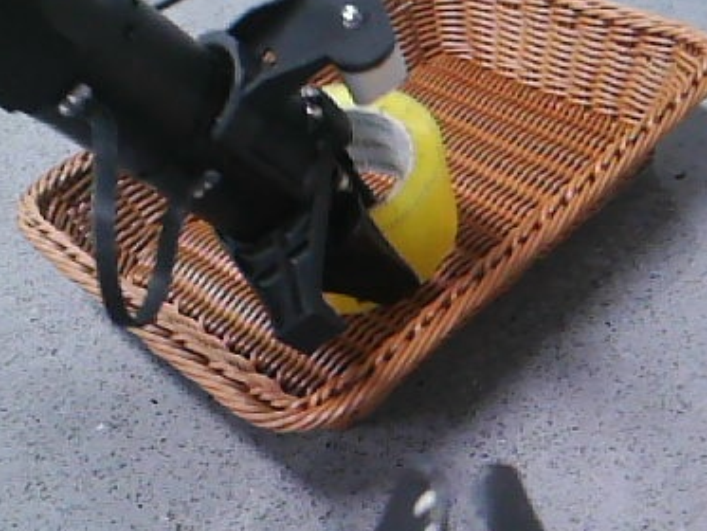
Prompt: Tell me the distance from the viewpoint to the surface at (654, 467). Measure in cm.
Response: Approx. 40 centimeters.

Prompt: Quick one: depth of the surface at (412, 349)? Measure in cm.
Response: Approx. 38 centimeters.

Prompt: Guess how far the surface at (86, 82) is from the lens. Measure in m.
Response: Approx. 0.31 meters.

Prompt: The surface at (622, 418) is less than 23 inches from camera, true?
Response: Yep.

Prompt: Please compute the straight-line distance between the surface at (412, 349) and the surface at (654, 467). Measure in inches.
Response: Approx. 5 inches.

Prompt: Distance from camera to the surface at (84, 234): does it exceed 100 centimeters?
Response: Nope.

